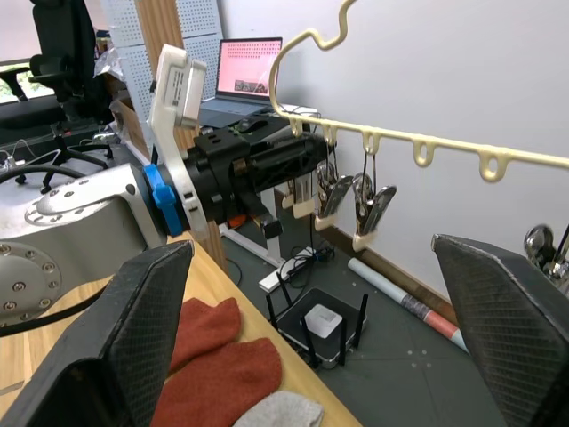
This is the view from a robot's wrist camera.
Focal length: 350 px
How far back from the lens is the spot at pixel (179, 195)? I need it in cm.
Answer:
20.8 cm
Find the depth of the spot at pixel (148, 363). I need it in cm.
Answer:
7.1 cm
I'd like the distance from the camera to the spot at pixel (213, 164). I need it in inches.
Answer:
8.5 in
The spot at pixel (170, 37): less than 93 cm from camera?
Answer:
yes
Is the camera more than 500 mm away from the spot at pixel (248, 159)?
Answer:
no
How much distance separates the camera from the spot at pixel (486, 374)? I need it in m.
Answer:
0.079 m
